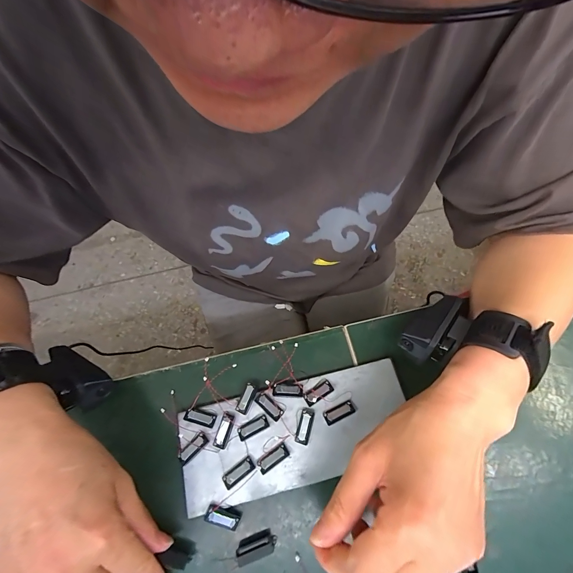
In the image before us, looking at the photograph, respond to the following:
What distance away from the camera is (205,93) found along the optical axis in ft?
0.343

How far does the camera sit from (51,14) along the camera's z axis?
16.3cm

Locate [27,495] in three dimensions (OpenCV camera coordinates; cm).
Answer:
(-16.2, 13.1, 18.5)

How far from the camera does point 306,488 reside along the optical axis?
24.7 cm

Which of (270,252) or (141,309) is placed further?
(141,309)

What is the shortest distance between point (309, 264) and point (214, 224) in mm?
128

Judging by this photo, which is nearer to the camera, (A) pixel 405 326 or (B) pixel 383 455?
(B) pixel 383 455

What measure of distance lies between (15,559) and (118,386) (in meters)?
0.122

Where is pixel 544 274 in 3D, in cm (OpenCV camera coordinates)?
(20.8, -0.9, 23.8)

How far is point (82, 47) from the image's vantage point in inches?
6.97

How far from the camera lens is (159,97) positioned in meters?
0.198

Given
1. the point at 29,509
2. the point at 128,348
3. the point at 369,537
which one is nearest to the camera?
the point at 369,537

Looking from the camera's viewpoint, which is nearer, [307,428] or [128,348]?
[307,428]

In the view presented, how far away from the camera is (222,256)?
1.074 feet

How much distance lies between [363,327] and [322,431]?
0.105 m

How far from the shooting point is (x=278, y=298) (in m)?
0.475

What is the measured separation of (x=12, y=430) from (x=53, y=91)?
22.3cm

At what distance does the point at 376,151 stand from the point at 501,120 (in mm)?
86

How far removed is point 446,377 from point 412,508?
0.087 m

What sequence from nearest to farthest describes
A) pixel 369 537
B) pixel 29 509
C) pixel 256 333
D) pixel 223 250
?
pixel 369 537
pixel 29 509
pixel 223 250
pixel 256 333

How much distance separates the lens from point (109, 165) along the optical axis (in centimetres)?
23.6

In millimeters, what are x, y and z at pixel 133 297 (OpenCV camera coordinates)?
(-568, 42, 1097)

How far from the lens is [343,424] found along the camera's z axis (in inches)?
10.24
